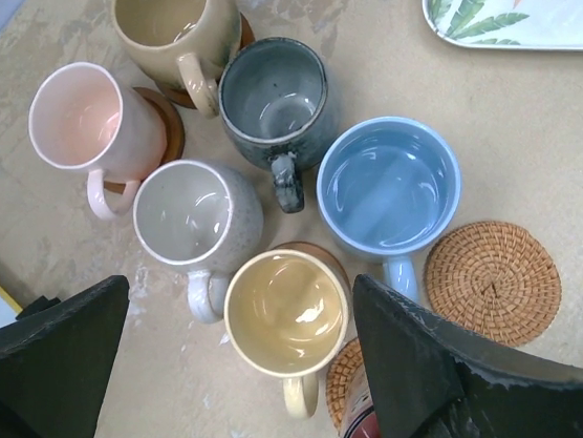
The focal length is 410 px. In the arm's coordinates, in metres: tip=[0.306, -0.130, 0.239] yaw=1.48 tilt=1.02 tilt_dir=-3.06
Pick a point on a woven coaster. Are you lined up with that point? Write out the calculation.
Woven coaster: pixel (491, 277)
Going straight down, the gripper lands at: (313, 283)
Offset right in the picture ≈ 0.141 m
Offset up in the picture ≈ 0.005 m
Picture right, in the arm's axes = (cos(yaw), sin(yaw)) = (cos(1.48), sin(1.48)) = (0.091, 0.996)
Picture up, in the arm's axes = (-sin(yaw), cos(yaw)) = (-0.996, 0.091)
Move = offset right × picture right + offset up × picture up = 0.141 × (0.091, 0.996) + 0.005 × (-0.996, 0.091) = (0.008, 0.141) m
Target = tip + move = (0.306, -0.130) + (0.008, 0.141) = (0.314, 0.011) m
Distance to move = √(0.008² + 0.141²) = 0.141 m
Lined up (within 0.02 m)? 0.141 ≥ 0.02, so no
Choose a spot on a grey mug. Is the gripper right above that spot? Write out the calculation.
Grey mug: pixel (279, 109)
Going straight down, the gripper lands at: (313, 283)
Offset right in the picture ≈ -0.026 m
Offset up in the picture ≈ 0.154 m
Picture right, in the arm's axes = (cos(yaw), sin(yaw)) = (cos(1.48), sin(1.48)) = (0.091, 0.996)
Picture up, in the arm's axes = (-sin(yaw), cos(yaw)) = (-0.996, 0.091)
Move = offset right × picture right + offset up × picture up = -0.026 × (0.091, 0.996) + 0.154 × (-0.996, 0.091) = (-0.156, -0.012) m
Target = tip + move = (0.306, -0.130) + (-0.156, -0.012) = (0.150, -0.142) m
Distance to move = √((-0.156)² + (-0.012)²) = 0.156 m
Lined up (within 0.02 m)? 0.156 ≥ 0.02, so no
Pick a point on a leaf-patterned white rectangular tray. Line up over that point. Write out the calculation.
Leaf-patterned white rectangular tray: pixel (498, 4)
Going straight down, the gripper lands at: (313, 283)
Offset right in the picture ≈ 0.163 m
Offset up in the picture ≈ 0.235 m
Picture right, in the arm's axes = (cos(yaw), sin(yaw)) = (cos(1.48), sin(1.48)) = (0.091, 0.996)
Picture up, in the arm's axes = (-sin(yaw), cos(yaw)) = (-0.996, 0.091)
Move = offset right × picture right + offset up × picture up = 0.163 × (0.091, 0.996) + 0.235 × (-0.996, 0.091) = (-0.219, 0.184) m
Target = tip + move = (0.306, -0.130) + (-0.219, 0.184) = (0.087, 0.054) m
Distance to move = √((-0.219)² + 0.184²) = 0.286 m
Lined up already (within 0.02 m)? 0.286 ≥ 0.02, so no
